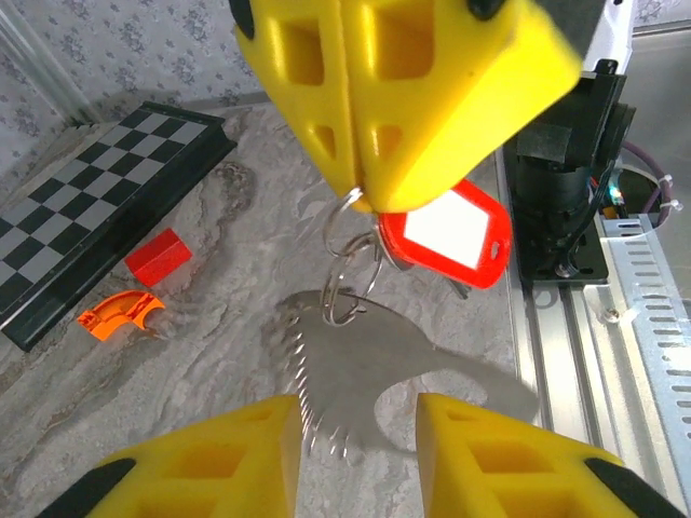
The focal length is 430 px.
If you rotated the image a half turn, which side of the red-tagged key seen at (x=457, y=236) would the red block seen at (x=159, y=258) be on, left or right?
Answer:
Right.
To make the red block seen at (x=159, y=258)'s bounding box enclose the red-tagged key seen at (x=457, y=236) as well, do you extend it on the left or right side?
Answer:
Right.
